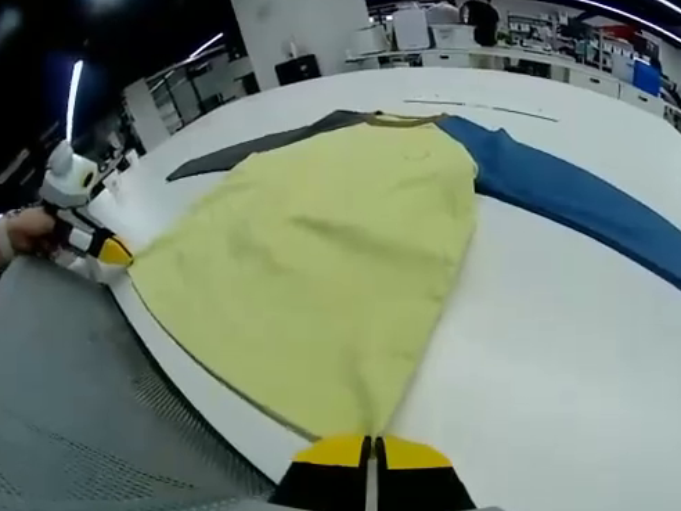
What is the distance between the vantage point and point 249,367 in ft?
0.50

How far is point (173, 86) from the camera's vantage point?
14.959 ft

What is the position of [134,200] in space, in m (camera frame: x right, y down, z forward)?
(-0.495, -0.152, 0.570)

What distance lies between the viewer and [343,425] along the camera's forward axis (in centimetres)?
11.4

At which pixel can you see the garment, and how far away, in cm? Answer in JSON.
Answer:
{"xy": [327, 261], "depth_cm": 20.2}

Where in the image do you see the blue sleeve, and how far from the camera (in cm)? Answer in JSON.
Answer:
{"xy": [602, 213], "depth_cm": 17.3}

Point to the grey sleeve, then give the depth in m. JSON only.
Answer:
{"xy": [260, 144], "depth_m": 0.498}

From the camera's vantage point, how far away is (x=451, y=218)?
20.5 centimetres

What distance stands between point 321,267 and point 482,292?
4.10 inches

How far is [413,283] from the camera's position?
164 mm

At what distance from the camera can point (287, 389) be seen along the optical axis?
0.14 meters

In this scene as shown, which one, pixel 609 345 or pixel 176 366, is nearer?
pixel 609 345

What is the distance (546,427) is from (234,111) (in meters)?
1.34

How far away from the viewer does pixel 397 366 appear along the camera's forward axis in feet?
0.42

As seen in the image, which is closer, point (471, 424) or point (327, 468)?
point (327, 468)

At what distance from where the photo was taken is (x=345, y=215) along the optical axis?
235 millimetres

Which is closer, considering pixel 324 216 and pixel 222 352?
pixel 222 352

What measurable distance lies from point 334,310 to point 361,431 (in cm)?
7.1

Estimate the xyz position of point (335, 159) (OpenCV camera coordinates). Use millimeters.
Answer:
(-7, -114, 335)

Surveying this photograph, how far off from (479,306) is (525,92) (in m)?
0.66
